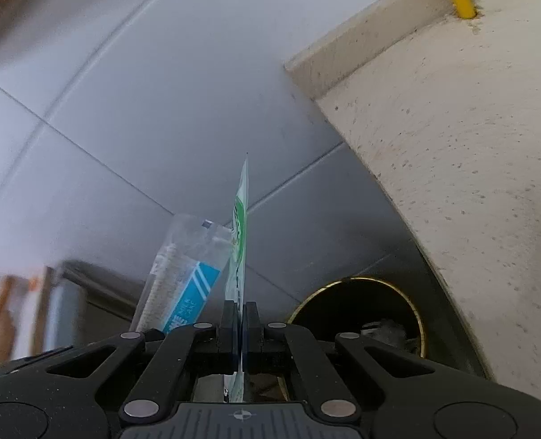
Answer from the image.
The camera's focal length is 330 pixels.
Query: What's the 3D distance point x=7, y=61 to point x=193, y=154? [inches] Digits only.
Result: 8.7
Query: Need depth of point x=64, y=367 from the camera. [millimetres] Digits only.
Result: 61
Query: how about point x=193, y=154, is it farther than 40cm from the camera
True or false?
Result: false
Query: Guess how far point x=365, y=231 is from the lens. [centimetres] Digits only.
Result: 47.5
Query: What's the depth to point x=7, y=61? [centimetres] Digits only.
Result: 21.2
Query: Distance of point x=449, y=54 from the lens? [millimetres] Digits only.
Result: 228
